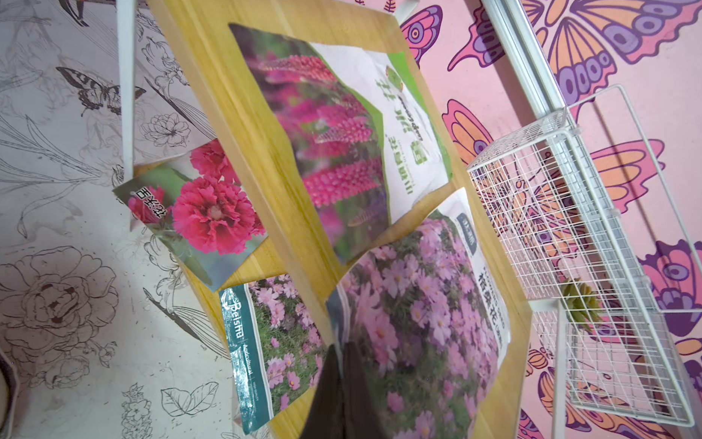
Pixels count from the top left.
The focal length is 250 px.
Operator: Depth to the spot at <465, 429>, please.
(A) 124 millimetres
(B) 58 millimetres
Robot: (A) 124 millimetres
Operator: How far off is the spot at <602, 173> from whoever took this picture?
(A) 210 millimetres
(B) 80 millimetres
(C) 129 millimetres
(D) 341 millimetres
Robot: (D) 341 millimetres
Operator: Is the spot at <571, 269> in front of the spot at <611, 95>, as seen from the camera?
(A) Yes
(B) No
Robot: (B) No
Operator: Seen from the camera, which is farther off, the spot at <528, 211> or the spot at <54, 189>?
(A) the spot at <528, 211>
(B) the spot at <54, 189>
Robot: (A) the spot at <528, 211>
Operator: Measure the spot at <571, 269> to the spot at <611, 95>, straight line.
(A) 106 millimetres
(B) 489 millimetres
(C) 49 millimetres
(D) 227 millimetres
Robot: (D) 227 millimetres
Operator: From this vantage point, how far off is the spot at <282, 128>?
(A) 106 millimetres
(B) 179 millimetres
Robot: (A) 106 millimetres
